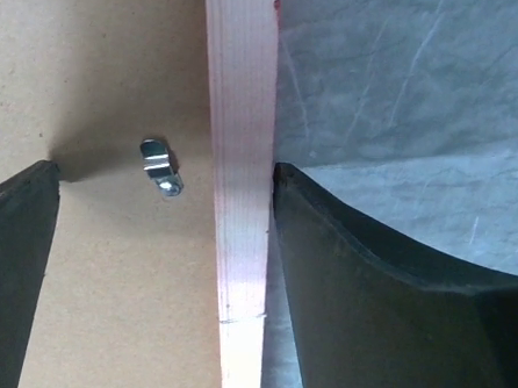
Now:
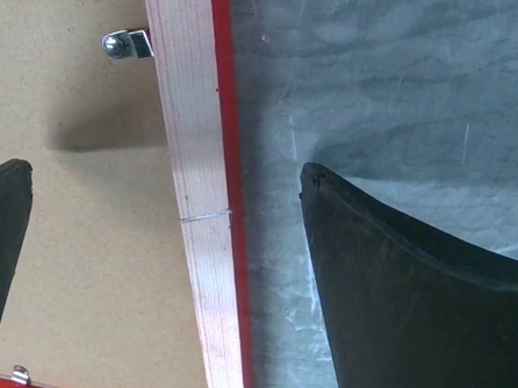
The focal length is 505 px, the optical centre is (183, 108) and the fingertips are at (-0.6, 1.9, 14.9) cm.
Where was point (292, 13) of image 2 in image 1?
[339, 136]
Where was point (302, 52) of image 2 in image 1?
[345, 165]
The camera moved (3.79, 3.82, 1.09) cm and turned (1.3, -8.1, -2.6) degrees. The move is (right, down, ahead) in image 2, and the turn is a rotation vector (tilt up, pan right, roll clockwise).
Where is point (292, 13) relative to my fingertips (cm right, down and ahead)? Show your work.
Same point in image 1: (339, 136)
Lens distortion: small
Corrected for the turn = (339, 136) rotated by (-1.3, 8.1, 2.6) degrees = (420, 159)
Shift in y = 159 - 13 = 146 px
Pixels from centre = 159 - 108 = 51 px
Depth = (focal length * move down - pixels from centre * move ahead) / shift = (505 * 3.82 - 51 * 1.09) / 146 = (1929.1 - 55.59) / 146 = 1873.51 / 146 = 12.8 cm
Right of the camera = (x - centre x) * depth / focal length = (292 - 183) * 12.8 / 505 = 2.8 cm
Down from the camera = (y - centre y) * depth / focal length = (13 - 108) * 12.8 / 505 = -2.4 cm
From the fingertips = (right, down, depth) - fingertips = (2.8, -2.4, 12.8) - (-0.6, 1.9, 14.9) = (3.4, -4.3, -2.1) cm
Is that point where the fingertips would close? no
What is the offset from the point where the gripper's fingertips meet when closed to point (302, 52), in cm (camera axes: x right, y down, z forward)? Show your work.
Same point in image 1: (345, 165)
Lens distortion: small
Corrected for the turn = (345, 165) rotated by (-1.3, 8.1, 2.6) degrees = (425, 190)
Shift in y = 190 - 52 = 138 px
Pixels from centre = 190 - 108 = 82 px
Depth = (focal length * move down - pixels from centre * move ahead) / shift = (505 * 3.82 - 82 * 1.09) / 138 = (1929.1 - 89.38) / 138 = 1839.72 / 138 = 13.3 cm
Right of the camera = (x - centre x) * depth / focal length = (302 - 183) * 13.3 / 505 = 3.1 cm
Down from the camera = (y - centre y) * depth / focal length = (52 - 108) * 13.3 / 505 = -1.5 cm
From the fingertips = (right, down, depth) - fingertips = (3.1, -1.5, 13.3) - (-0.6, 1.9, 14.9) = (3.7, -3.4, -1.6) cm
Is that point where the fingertips would close? no
